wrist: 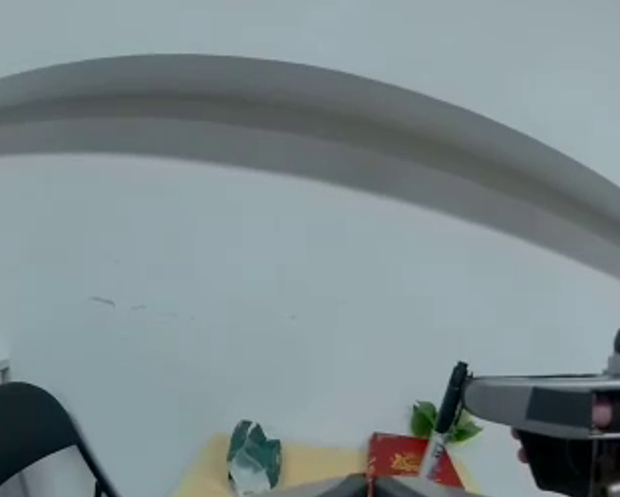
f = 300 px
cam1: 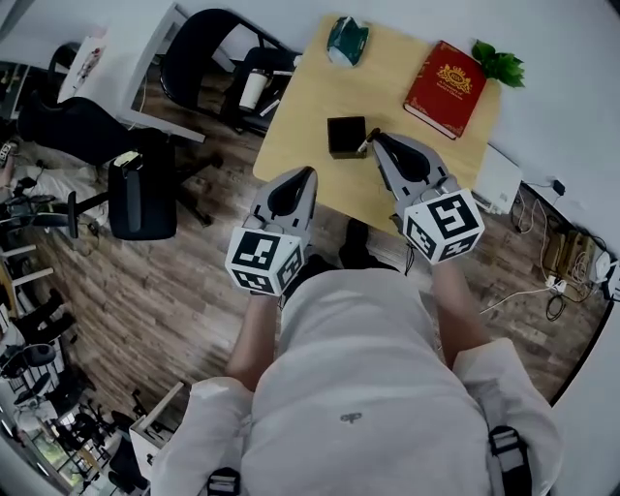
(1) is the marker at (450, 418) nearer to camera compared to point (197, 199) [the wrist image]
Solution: yes
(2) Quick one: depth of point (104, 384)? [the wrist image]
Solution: 0.650 meters
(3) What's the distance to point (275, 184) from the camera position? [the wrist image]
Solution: 0.676 meters
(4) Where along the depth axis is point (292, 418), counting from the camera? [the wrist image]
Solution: 0.619 meters
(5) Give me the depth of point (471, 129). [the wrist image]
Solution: 0.565 meters
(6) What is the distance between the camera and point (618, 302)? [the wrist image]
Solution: 0.605 meters
